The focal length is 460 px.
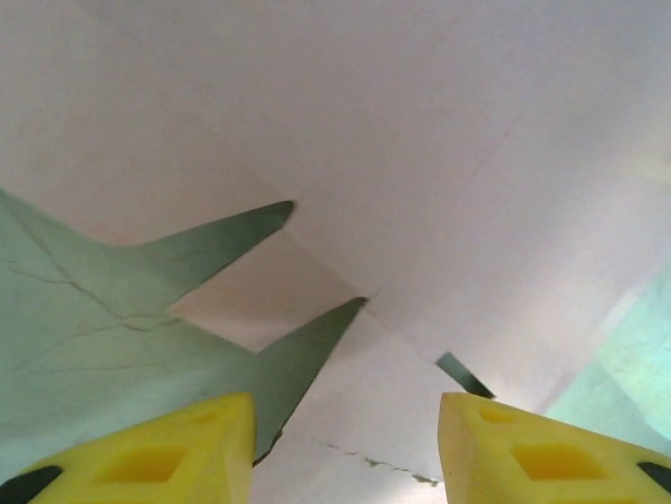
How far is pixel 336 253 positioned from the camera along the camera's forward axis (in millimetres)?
109

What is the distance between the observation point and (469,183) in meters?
0.122

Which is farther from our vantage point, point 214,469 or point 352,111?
point 352,111

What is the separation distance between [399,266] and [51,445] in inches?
3.41

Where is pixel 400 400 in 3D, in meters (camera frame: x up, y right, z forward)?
(-0.047, 0.021, 0.148)

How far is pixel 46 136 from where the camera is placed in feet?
0.231

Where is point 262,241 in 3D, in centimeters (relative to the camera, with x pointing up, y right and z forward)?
(0.2, -1.5, 9.8)

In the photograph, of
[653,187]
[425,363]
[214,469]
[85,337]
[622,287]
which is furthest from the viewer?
[622,287]

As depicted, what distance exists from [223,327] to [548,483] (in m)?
0.069

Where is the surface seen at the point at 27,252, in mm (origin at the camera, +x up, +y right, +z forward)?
(0, -51, 76)

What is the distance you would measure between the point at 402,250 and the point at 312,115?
4.5 centimetres

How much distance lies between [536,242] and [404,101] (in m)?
0.078

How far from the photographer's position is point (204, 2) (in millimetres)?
74

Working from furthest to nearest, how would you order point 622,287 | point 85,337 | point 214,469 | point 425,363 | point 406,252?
point 622,287, point 425,363, point 406,252, point 85,337, point 214,469

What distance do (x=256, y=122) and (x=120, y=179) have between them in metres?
0.026

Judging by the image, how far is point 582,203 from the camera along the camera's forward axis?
0.155 meters

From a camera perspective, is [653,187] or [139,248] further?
[653,187]

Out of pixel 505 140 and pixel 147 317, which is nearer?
pixel 147 317

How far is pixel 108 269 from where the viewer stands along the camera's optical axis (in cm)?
8.4

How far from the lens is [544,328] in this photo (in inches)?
7.01

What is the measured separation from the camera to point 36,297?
0.080m

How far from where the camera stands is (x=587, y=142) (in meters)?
0.142

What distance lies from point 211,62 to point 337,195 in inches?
1.50
